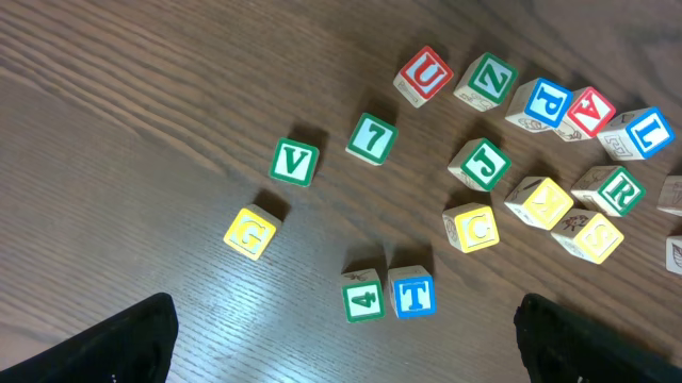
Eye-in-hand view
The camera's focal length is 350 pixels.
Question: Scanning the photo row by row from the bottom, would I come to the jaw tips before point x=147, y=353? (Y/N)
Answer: N.

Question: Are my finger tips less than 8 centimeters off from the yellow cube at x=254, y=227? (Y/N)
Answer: N

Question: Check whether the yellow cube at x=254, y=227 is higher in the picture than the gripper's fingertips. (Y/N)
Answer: Y.

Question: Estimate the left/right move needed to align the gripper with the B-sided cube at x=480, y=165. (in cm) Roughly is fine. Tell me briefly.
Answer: My estimate is 10 centimeters right.

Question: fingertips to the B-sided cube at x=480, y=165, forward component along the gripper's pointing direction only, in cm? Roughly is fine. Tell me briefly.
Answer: 17 centimeters.

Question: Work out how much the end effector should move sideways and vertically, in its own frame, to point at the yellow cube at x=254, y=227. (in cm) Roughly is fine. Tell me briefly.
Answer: You'd move 7 centimeters left and 6 centimeters down.

